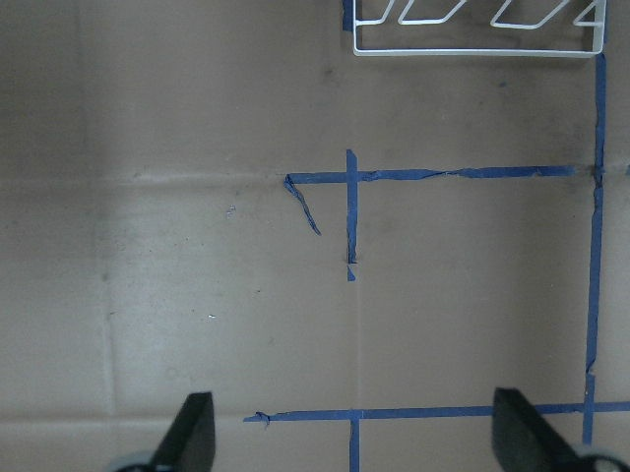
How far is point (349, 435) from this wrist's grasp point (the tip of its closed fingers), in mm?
343

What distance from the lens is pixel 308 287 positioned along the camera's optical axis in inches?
17.83

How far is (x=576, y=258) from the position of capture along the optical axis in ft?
1.479

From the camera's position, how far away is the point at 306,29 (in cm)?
42.7

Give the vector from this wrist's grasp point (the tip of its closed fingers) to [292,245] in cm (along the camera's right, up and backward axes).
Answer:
(-3.6, 4.8, -28.8)

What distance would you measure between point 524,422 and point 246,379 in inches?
14.76

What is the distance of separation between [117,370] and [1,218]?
0.187 m

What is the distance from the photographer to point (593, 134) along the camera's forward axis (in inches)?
17.24

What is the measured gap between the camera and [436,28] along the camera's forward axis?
0.426 metres

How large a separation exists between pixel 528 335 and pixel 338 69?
1.057 feet

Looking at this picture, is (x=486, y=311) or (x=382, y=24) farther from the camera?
(x=486, y=311)

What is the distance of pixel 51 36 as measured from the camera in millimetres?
426

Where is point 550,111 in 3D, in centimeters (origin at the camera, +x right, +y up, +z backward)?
(22.3, 11.9, -43.6)

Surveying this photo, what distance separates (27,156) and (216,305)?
23.0cm

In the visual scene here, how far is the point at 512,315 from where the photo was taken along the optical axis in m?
0.457

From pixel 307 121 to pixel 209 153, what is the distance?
0.325ft

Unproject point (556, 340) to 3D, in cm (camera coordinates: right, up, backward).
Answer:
(24.1, -10.5, -46.0)

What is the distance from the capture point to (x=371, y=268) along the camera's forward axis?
1.480 ft

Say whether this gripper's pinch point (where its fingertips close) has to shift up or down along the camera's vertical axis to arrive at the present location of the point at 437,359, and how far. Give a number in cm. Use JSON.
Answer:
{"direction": "down", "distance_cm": 6.7}

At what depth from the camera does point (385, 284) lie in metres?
0.453

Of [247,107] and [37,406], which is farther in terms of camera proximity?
[37,406]

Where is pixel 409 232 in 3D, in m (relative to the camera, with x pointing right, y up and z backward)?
(0.091, 0.003, -0.447)

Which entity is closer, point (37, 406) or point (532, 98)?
point (532, 98)

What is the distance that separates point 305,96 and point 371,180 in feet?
0.331

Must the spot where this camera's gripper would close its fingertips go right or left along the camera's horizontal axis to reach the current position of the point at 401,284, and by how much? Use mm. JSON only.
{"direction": "right", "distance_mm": 71}
